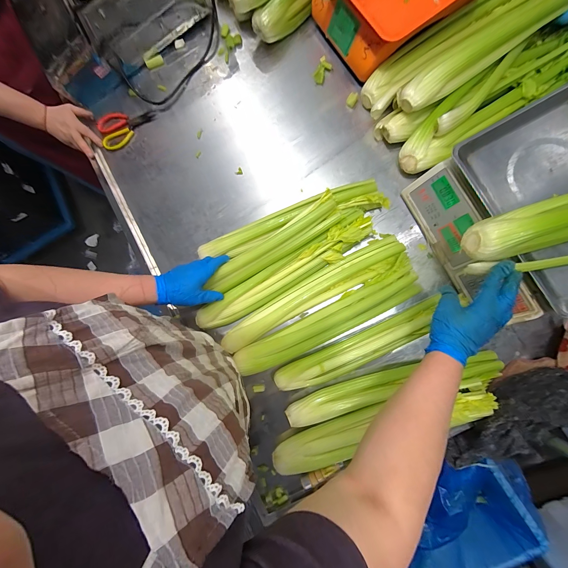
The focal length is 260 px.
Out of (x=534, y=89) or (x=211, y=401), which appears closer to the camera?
(x=211, y=401)

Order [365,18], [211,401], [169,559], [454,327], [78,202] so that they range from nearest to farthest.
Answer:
[169,559]
[211,401]
[454,327]
[365,18]
[78,202]

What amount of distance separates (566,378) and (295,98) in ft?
2.60

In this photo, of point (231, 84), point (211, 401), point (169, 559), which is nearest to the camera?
point (169, 559)

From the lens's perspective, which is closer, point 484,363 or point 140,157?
point 484,363

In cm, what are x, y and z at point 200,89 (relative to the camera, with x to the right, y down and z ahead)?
(-26.1, -60.9, 81.5)

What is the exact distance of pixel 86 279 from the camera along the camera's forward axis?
0.41m

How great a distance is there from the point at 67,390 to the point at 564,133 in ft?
2.55

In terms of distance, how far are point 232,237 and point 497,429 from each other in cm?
61.4

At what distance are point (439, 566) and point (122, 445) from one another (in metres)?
1.50

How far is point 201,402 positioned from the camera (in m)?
0.27

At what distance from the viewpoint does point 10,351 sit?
0.19 meters

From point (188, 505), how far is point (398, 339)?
456 millimetres

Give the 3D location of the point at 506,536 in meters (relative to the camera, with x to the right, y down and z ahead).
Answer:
(0.851, 0.968, 0.998)

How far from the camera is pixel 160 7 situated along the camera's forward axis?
60.7cm

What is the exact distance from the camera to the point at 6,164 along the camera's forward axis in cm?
131.5

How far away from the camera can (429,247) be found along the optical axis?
557 millimetres

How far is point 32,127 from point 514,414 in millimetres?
1240

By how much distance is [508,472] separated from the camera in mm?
987

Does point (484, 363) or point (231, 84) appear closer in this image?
point (484, 363)

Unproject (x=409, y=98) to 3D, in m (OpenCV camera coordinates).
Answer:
(0.240, -0.355, 0.499)

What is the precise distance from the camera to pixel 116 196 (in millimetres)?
680

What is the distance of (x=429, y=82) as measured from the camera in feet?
1.59
